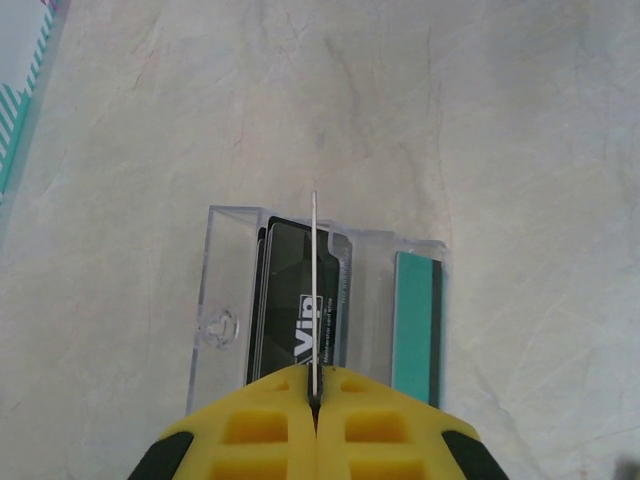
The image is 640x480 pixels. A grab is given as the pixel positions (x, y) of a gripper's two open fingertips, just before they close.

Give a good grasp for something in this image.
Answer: [[373, 327], [454, 333]]

